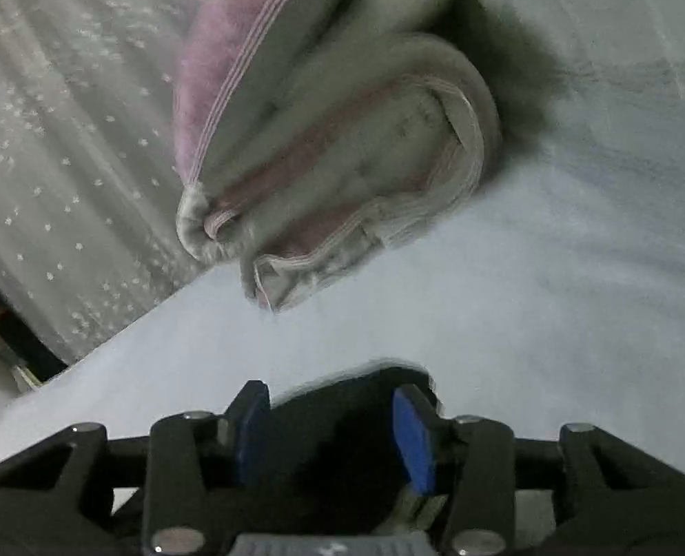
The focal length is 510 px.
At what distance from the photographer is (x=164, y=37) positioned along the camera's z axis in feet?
6.050

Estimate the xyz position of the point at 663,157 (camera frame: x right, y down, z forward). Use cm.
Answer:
(28.8, -10.7, 38.6)

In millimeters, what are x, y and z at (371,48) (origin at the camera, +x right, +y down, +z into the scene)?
(40, -308, 642)

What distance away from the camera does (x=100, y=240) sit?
2.162m

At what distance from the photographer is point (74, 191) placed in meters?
2.065

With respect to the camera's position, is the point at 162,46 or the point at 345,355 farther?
the point at 162,46

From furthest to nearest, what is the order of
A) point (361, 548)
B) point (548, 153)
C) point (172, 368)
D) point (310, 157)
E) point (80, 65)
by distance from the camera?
point (80, 65) > point (172, 368) > point (310, 157) > point (548, 153) > point (361, 548)

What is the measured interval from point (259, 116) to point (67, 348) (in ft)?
6.972

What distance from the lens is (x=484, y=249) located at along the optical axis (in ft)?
1.798

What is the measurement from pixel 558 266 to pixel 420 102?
334 mm

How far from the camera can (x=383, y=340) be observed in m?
0.533

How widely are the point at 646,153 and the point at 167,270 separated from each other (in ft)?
6.962

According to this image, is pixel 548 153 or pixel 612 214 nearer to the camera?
pixel 612 214

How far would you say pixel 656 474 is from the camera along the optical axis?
0.223 ft

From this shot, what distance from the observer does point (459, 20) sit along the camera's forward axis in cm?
71.8

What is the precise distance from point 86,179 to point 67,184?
0.350 ft

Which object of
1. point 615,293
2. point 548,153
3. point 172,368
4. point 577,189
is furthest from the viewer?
point 172,368

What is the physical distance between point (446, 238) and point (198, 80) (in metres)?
0.380

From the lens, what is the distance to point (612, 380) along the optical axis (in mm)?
296

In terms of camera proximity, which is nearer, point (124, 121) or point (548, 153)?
point (548, 153)

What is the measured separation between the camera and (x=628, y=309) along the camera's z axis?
33.0 cm

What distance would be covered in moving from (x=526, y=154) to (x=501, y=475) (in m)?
0.664

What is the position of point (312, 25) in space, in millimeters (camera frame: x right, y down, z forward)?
(-35, -307, 570)
